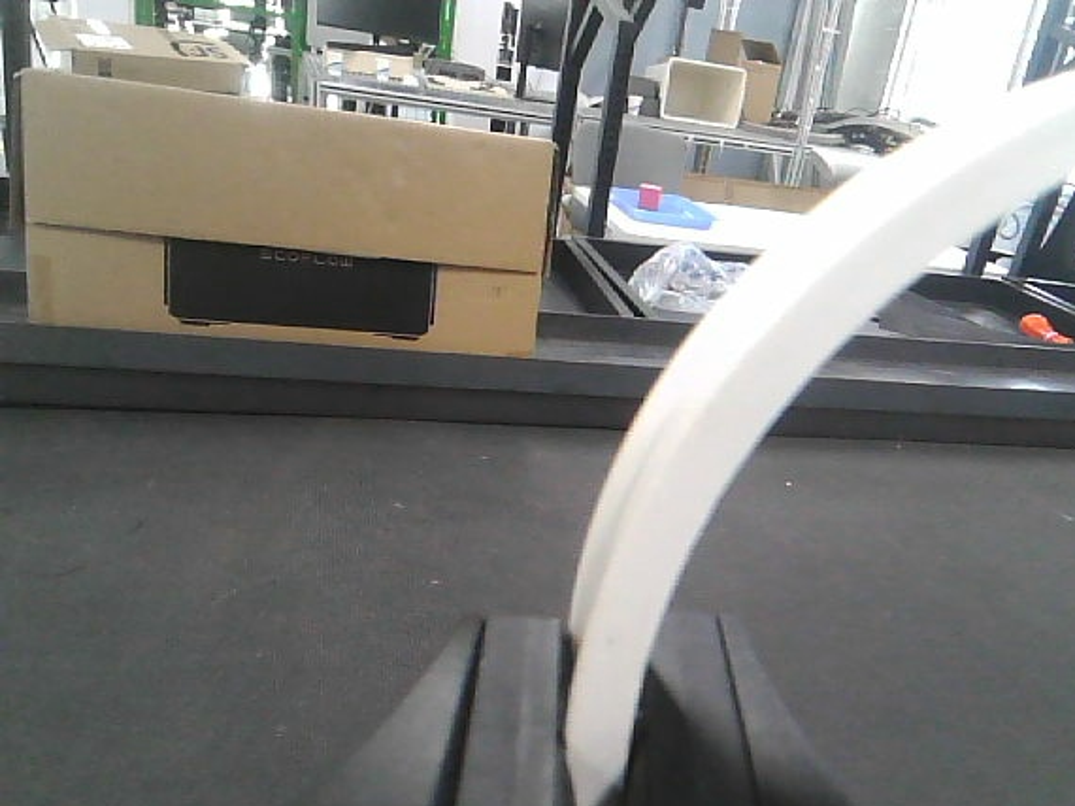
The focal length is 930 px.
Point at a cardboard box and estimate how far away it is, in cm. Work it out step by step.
Pixel: (191, 212)
Edges: (270, 338), (287, 107)
Size in pixels = √((287 - 270)² + (338 - 107)²) = 232 px
True size ≈ 21.6 cm
Depth = focal length · true size / size in pixels = 930 · 21.6 / 232 = 86.6 cm
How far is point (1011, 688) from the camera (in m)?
0.697
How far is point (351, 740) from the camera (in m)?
0.548
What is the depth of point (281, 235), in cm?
87.5
